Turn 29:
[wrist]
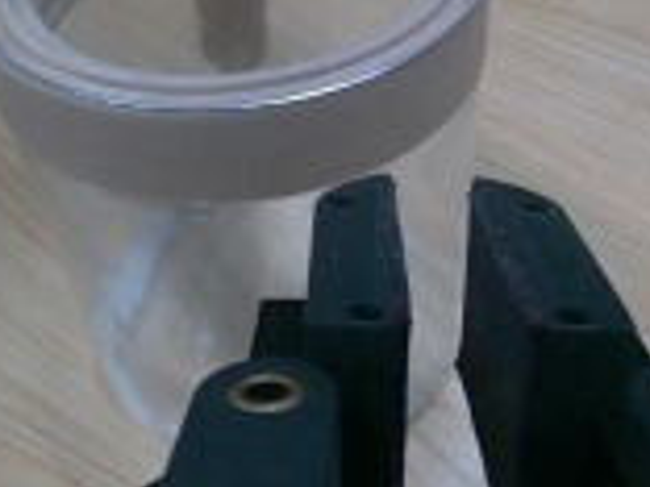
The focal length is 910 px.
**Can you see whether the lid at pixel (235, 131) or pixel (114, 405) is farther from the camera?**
pixel (114, 405)

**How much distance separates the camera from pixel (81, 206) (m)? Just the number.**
0.138

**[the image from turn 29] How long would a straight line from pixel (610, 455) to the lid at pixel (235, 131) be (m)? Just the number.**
0.063

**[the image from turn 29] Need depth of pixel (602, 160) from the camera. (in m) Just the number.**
0.236

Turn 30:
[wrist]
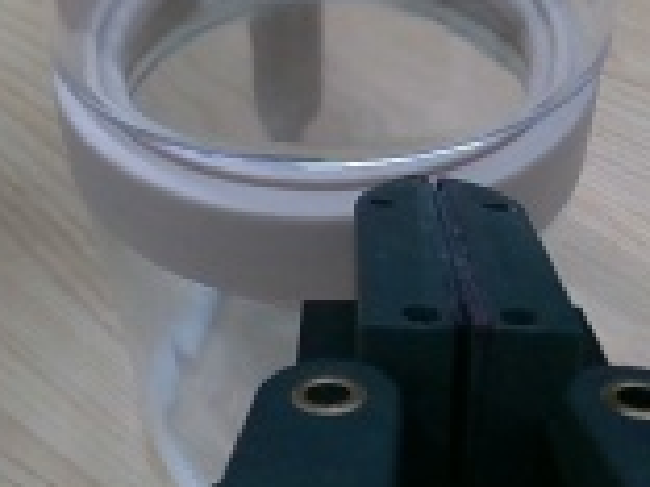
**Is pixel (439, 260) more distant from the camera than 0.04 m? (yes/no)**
yes

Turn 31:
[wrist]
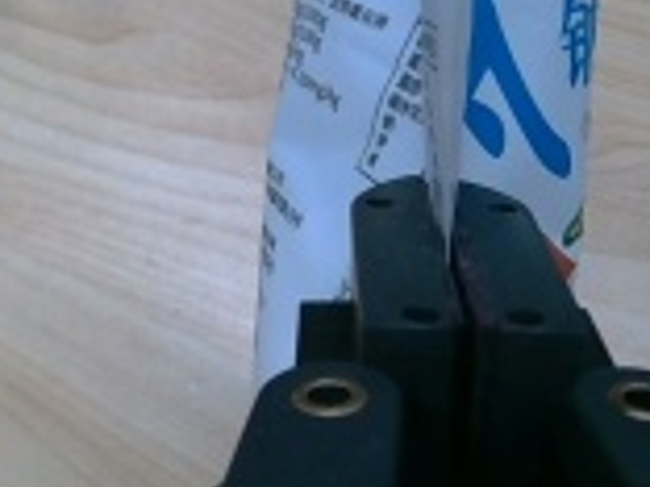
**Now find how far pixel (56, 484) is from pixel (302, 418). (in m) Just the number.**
0.157

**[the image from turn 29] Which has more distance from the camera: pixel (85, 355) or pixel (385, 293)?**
pixel (85, 355)

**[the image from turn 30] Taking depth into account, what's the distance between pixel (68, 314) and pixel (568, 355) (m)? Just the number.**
0.161

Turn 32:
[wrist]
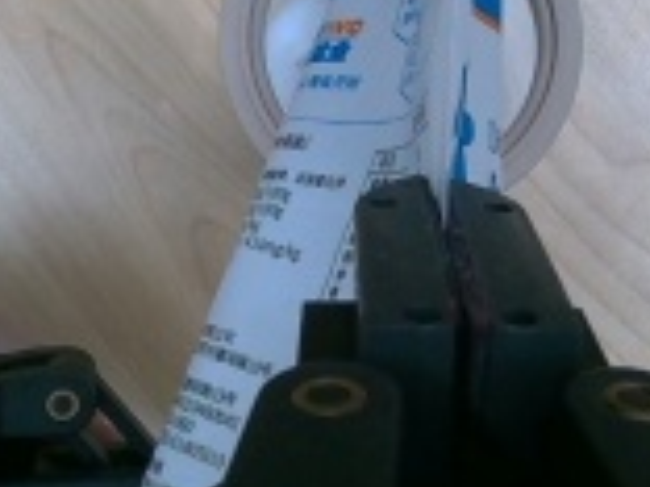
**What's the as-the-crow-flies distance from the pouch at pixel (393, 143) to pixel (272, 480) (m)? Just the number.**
0.099

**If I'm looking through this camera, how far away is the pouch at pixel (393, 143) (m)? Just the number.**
0.156

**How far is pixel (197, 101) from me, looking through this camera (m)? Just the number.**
0.287

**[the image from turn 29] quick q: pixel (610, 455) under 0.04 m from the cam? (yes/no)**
no

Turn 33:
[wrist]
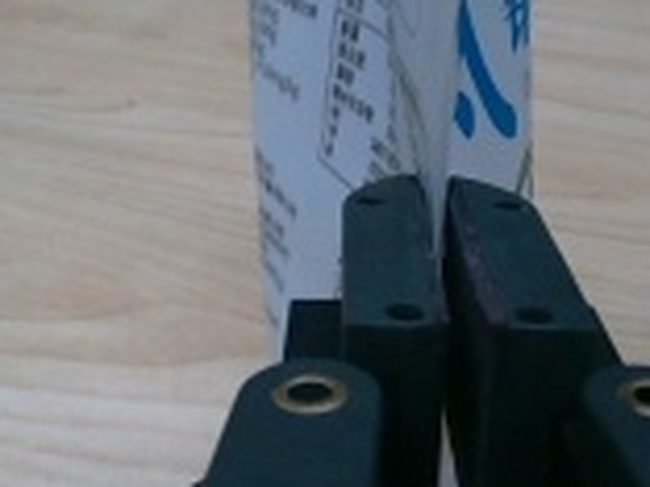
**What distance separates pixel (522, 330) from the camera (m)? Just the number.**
0.076

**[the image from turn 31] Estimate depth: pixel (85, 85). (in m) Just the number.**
0.276

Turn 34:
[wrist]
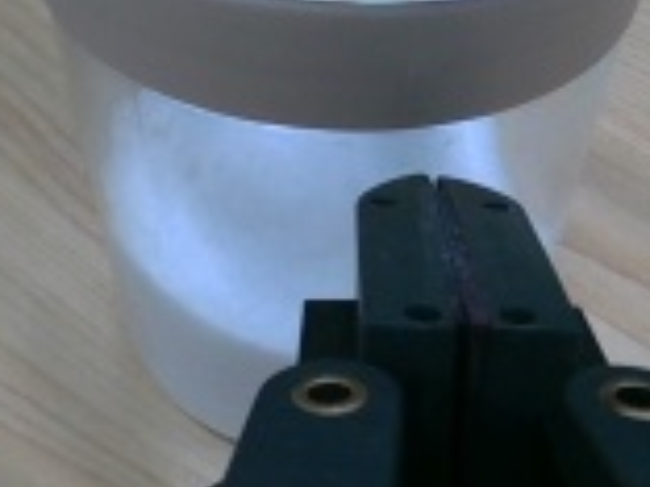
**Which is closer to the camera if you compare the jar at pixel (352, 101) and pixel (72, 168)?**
jar at pixel (352, 101)

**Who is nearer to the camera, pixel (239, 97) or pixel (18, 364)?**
pixel (239, 97)

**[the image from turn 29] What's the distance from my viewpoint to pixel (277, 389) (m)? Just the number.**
0.073

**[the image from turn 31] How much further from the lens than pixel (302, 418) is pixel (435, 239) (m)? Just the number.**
0.026

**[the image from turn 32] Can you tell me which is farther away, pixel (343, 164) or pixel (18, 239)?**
pixel (18, 239)

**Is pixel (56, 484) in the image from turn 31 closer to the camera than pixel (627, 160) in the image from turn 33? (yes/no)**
yes

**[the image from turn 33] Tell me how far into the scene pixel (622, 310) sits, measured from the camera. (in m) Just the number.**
0.238

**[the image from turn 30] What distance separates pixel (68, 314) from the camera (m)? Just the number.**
0.217

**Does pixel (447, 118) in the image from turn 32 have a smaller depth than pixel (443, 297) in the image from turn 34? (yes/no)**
no

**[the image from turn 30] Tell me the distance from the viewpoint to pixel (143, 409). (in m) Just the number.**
0.197

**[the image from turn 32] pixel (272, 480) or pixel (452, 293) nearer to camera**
pixel (272, 480)

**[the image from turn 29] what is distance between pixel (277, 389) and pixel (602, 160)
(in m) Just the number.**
0.184

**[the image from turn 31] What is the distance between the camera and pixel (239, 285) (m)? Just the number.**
0.237

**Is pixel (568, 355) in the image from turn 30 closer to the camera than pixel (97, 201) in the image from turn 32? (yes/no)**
yes

